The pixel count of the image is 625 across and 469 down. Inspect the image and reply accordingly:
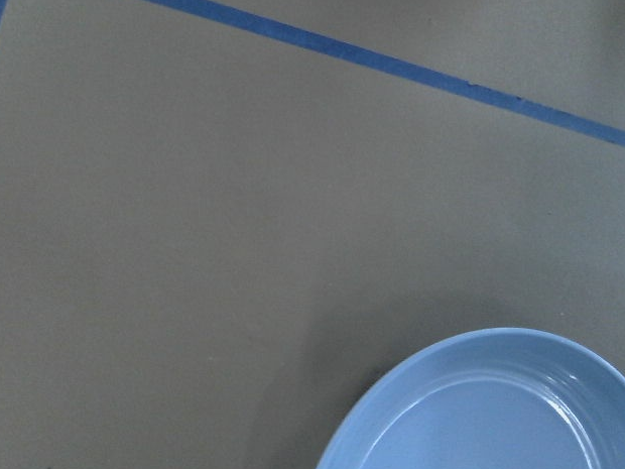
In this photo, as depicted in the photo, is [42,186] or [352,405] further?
[352,405]

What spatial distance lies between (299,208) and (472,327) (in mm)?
110

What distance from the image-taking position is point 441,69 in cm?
25.8

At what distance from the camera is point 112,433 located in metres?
0.20

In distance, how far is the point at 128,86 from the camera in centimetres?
21.7

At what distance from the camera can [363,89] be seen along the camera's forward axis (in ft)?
0.81

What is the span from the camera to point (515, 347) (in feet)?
0.74

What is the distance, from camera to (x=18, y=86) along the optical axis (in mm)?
206

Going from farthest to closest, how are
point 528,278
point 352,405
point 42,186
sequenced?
point 528,278 → point 352,405 → point 42,186

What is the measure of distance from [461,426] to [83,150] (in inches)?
8.67

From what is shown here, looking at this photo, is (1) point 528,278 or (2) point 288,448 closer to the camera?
(2) point 288,448

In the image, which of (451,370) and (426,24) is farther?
(426,24)

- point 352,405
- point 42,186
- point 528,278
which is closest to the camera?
point 42,186

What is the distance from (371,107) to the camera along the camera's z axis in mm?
246

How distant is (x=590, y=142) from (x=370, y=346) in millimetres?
181

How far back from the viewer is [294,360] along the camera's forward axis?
22.2 centimetres

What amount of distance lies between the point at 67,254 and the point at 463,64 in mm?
225

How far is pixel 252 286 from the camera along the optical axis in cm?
22.1

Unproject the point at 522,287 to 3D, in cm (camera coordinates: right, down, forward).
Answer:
(11.5, 2.9, 25.6)

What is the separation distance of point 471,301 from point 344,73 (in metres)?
0.14

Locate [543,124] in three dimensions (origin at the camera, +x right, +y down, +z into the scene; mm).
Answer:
(133, -63, 271)

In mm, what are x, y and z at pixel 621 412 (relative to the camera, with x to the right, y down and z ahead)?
(156, 90, 235)

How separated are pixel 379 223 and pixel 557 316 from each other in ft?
0.38
